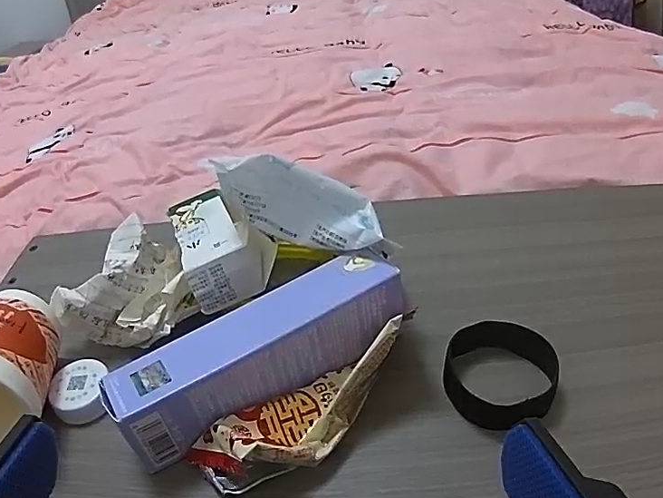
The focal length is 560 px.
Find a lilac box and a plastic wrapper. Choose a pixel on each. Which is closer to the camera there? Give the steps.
Lilac box: pixel (254, 357), depth ~ 24.4 cm
Plastic wrapper: pixel (308, 203), depth ~ 28.7 cm
Depths: 24.4 < 28.7
Closer: lilac box
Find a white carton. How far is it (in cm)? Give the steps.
Pixel: (217, 249)
Edges: (182, 264), (259, 232)
Span in pixels = sqrt((259 - 182)**2 + (264 - 232)**2) = 83 px
True span ~ 4.6 cm
Depth = focal length * true span / span in pixels = 560 * 4.6 / 83 = 31.0 cm
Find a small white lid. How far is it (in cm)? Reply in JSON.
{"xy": [79, 391], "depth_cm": 28.2}
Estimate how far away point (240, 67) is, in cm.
100.5
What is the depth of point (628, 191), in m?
0.360
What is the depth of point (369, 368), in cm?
24.7
